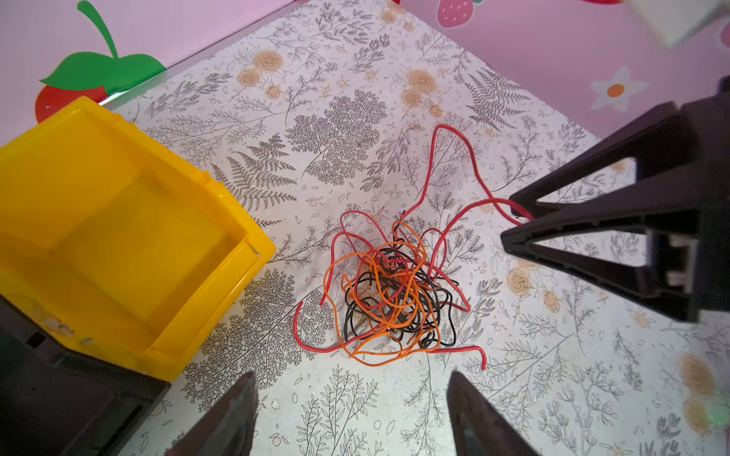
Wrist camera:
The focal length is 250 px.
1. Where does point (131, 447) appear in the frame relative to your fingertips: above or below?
below
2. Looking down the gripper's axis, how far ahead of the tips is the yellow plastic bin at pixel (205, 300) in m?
0.095
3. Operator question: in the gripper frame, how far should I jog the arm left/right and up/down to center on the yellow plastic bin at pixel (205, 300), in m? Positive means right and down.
-0.112, 0.039
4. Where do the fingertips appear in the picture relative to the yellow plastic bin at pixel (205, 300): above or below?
below
